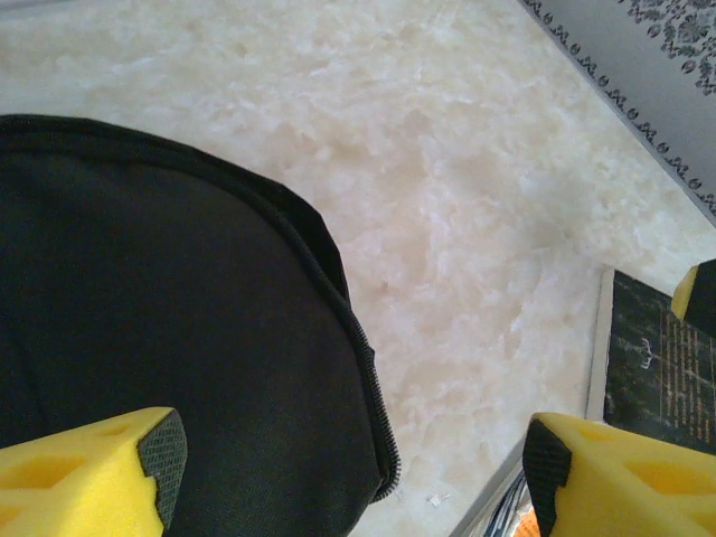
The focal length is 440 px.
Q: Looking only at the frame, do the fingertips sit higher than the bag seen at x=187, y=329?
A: no
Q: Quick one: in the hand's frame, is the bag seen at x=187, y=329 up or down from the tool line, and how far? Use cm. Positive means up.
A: -7.8
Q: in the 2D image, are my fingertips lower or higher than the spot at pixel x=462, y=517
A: higher
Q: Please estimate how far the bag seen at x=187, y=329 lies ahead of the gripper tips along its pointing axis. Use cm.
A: 15.6
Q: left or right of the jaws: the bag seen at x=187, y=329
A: left
